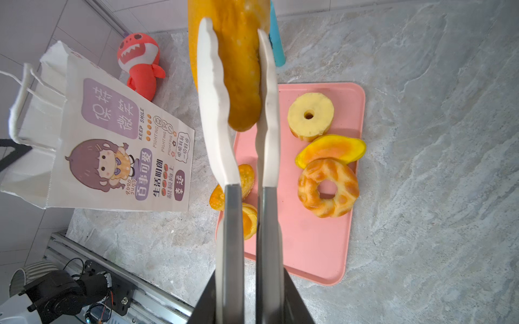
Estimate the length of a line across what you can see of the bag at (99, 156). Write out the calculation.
Actual size: about 21.3 cm
Opposite edges: (92, 208), (110, 76)
Apparent size = sqrt((110 - 92)^2 + (208 - 76)^2) = 133 px
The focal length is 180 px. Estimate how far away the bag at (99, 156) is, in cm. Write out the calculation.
Depth = focal length * actual size / apparent size = 180 * 21.3 / 133 = 28.8 cm
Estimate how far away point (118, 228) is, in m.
0.533
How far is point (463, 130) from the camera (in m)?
0.317
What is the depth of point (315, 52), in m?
0.436
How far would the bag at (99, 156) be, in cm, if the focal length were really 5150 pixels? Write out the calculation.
Depth = focal length * actual size / apparent size = 5150 * 21.3 / 133 = 824.8 cm
